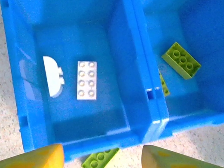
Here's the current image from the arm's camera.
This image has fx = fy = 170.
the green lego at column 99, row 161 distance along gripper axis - 126 millimetres.
